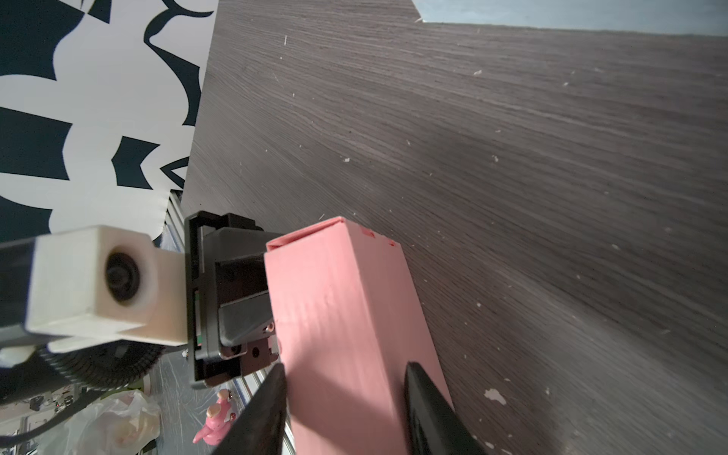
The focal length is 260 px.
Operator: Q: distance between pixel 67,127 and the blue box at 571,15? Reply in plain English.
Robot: I get 0.676 m.
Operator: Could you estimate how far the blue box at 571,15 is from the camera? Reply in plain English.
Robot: I'd say 0.124 m.
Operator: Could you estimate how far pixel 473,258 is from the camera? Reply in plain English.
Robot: 0.160 m or so.
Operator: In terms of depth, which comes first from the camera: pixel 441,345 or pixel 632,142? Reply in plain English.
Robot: That would be pixel 632,142.
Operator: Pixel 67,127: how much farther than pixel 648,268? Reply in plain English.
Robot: 0.328 m behind.
